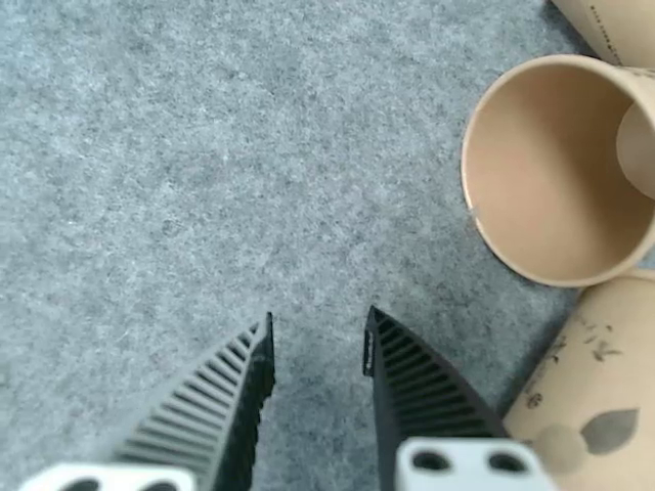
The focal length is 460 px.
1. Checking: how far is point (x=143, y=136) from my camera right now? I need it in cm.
It's 20 cm away.
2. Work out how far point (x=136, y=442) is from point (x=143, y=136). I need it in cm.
Close to 15 cm.
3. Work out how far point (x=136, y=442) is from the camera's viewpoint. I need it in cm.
I'd estimate 8 cm.
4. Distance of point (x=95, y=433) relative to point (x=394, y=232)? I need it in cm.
That's roughly 14 cm.
